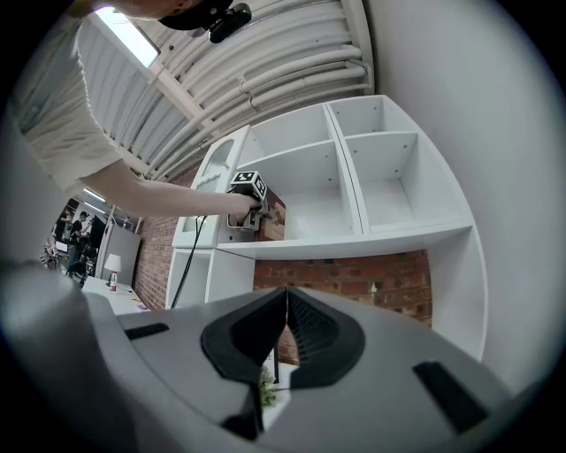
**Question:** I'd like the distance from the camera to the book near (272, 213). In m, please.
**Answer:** 0.501 m

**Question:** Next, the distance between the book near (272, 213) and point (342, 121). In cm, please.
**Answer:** 57.2 cm

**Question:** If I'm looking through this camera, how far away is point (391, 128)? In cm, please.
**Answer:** 41.9 cm

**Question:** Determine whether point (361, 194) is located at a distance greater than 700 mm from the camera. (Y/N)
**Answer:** N

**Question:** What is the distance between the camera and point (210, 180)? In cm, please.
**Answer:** 53.4 cm

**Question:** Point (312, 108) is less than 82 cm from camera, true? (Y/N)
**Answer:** Y

